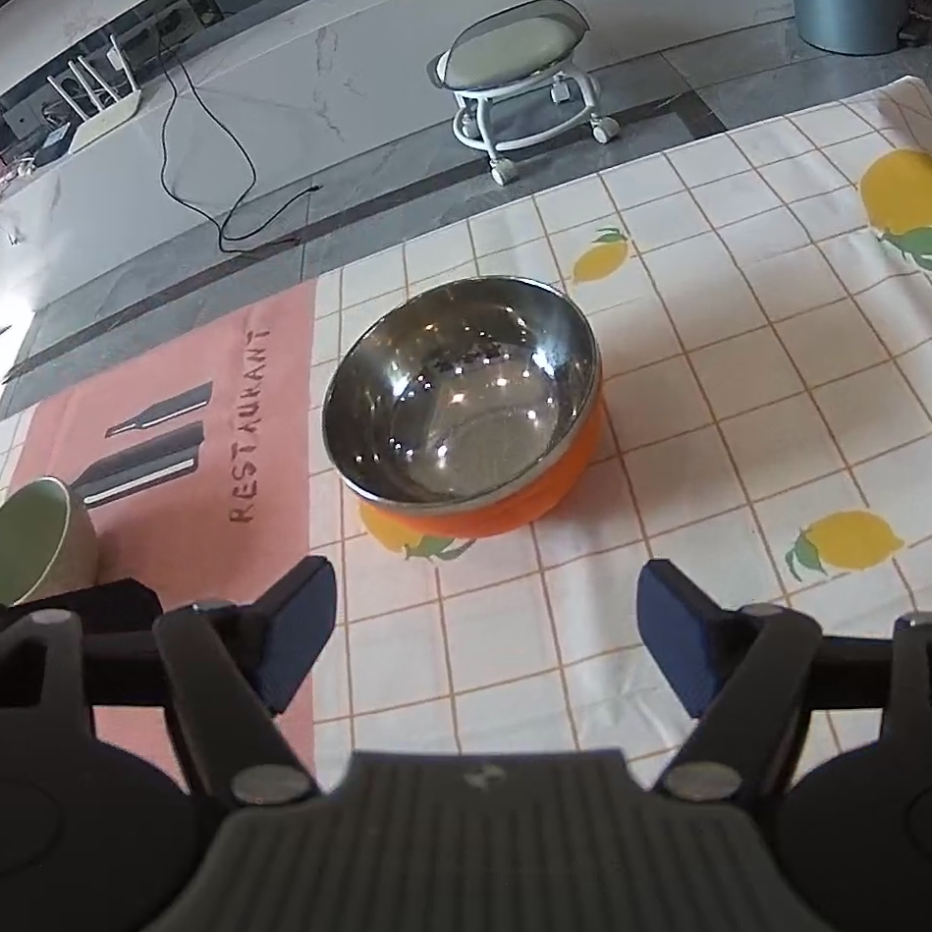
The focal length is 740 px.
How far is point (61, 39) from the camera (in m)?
1.343
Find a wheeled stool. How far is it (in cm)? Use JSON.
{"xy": [526, 75], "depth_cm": 111.0}
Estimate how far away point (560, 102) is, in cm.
130.8
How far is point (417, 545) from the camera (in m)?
0.350
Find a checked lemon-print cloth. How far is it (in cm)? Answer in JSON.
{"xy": [846, 345], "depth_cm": 33.8}
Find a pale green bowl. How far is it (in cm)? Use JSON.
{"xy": [35, 546], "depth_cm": 40.7}
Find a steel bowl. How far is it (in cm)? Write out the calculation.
Pixel: (463, 389)
Edges: (336, 471), (599, 351)
Apparent span = √((599 − 336)² + (471 − 351)²) = 289 px
True span ≈ 12.1 cm
Distance from the camera = focal length × true span ÷ apparent span = 740 × 12.1 ÷ 289 = 31.0 cm
